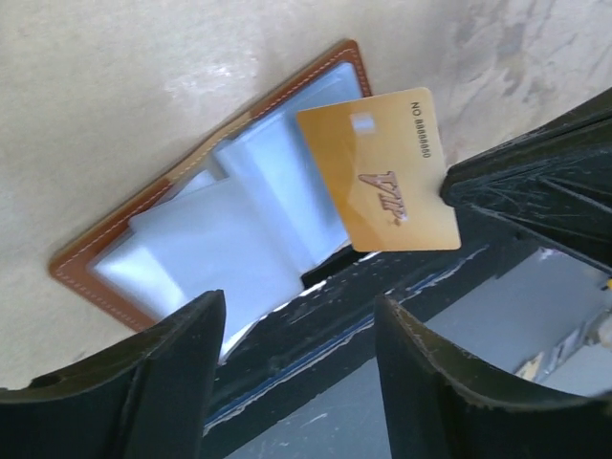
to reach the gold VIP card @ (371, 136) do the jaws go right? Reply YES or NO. YES
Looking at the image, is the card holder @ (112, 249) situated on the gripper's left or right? left
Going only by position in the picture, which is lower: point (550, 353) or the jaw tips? point (550, 353)
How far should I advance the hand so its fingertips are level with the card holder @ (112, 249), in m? 0.025
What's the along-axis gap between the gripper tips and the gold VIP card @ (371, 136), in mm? 55
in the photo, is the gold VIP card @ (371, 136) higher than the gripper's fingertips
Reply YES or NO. YES
